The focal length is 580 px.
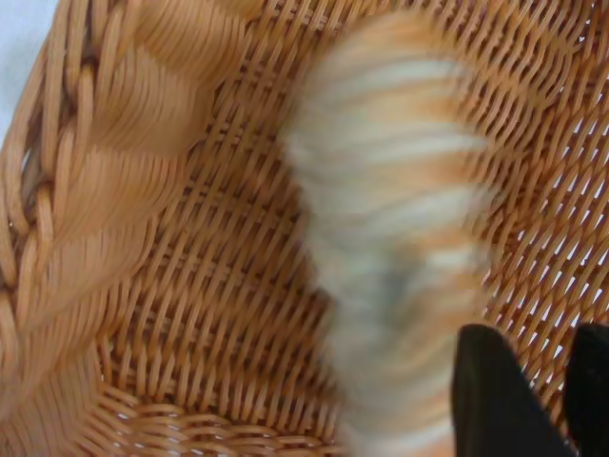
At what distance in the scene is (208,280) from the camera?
0.21 metres

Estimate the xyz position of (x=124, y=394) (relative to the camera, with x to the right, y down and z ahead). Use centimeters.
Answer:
(-6.5, 5.6, 20.6)

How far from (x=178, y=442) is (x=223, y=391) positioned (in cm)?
2.4

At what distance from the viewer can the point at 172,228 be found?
0.21 meters

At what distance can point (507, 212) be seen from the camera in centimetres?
24.3

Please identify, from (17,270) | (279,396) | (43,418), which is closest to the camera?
(17,270)

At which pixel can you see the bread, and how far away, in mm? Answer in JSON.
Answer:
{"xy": [390, 210], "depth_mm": 165}

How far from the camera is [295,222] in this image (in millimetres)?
216

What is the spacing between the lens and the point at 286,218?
215mm

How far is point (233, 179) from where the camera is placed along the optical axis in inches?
8.24

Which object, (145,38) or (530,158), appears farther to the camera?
(530,158)

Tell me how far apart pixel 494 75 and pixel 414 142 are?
0.287 ft

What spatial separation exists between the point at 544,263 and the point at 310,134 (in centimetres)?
11.6

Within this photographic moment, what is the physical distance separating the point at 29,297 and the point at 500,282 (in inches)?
6.97

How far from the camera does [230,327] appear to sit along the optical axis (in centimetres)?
21.9

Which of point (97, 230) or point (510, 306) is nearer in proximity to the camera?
point (97, 230)

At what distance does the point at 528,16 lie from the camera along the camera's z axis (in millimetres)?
234

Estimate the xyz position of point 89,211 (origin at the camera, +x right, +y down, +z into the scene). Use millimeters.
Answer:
(-59, -6, 157)
